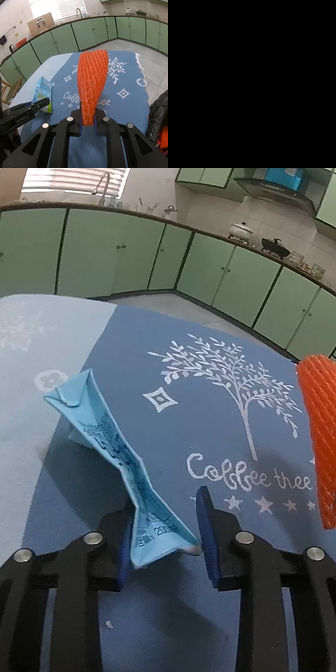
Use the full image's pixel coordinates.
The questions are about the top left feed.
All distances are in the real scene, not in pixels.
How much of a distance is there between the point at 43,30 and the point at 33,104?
170.6 centimetres

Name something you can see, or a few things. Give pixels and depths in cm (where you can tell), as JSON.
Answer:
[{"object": "orange net", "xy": [92, 84]}, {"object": "cloth", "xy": [125, 103], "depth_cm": 15.2}]

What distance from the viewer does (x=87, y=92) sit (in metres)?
0.091

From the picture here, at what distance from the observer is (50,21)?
1.139 metres

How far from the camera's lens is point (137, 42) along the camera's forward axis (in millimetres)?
1467

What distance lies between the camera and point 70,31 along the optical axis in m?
1.306

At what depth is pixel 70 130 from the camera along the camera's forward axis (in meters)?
0.064

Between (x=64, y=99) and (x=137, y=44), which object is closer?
(x=64, y=99)

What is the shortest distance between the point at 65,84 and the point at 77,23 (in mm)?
1581

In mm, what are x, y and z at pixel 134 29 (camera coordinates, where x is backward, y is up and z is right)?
(-1282, 1332, 1217)

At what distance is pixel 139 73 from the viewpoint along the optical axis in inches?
7.75

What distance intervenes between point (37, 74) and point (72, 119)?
0.412m

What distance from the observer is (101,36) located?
65.78 inches

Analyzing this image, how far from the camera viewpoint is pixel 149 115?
0.361 feet

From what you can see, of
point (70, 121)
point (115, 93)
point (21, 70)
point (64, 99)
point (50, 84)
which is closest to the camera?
point (70, 121)

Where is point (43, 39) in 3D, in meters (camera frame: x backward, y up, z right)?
(-1.148, 0.815, -0.742)

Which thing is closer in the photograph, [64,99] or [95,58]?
[95,58]

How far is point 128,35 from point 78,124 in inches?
91.21
